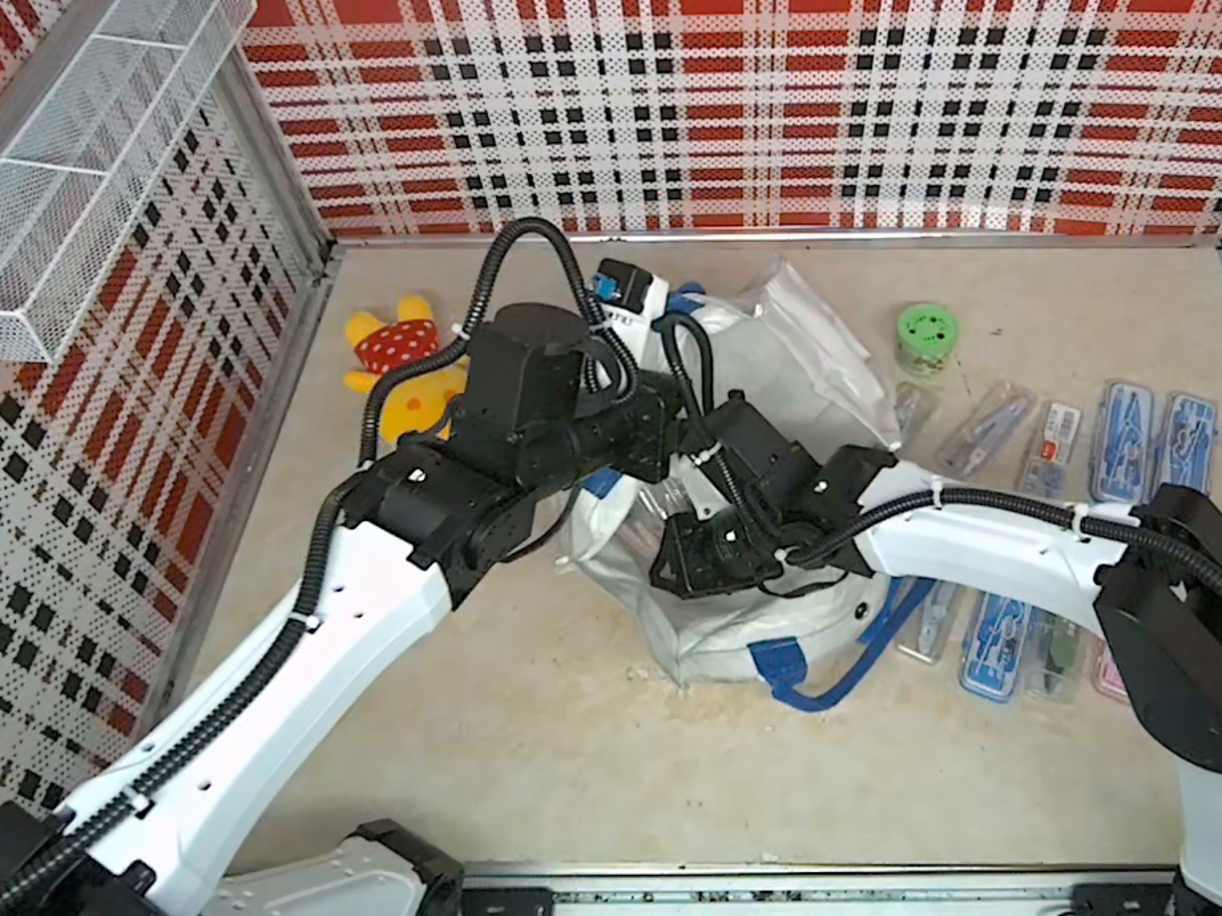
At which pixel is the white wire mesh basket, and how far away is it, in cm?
(11, 274), 69.5 cm
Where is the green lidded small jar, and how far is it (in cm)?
(927, 331), 108.3 cm
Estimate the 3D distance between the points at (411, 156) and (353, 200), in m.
0.113
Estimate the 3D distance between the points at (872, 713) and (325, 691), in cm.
53.9
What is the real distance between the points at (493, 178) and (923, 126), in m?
0.532
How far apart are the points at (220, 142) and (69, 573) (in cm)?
48.2
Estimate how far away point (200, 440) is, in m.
1.026
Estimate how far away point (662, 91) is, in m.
1.119
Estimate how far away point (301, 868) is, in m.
0.579
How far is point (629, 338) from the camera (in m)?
0.665
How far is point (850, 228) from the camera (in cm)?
128.7
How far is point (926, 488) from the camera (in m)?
0.620
